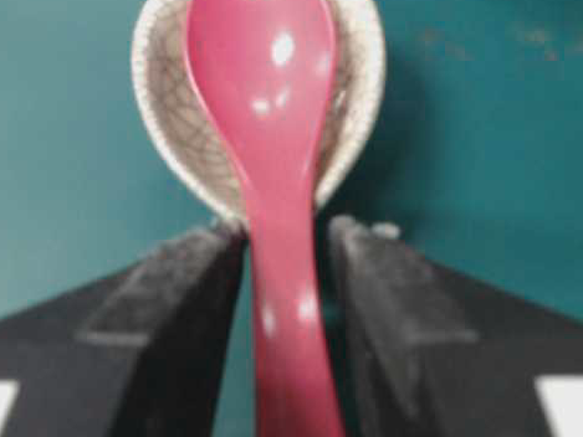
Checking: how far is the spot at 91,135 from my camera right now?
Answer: Roughly 22.2 centimeters
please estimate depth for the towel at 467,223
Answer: No towel visible
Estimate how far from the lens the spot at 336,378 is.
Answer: Roughly 18.7 centimeters
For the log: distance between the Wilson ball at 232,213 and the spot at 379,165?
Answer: Wilson ball not found
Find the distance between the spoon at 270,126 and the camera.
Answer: Roughly 19.2 centimeters
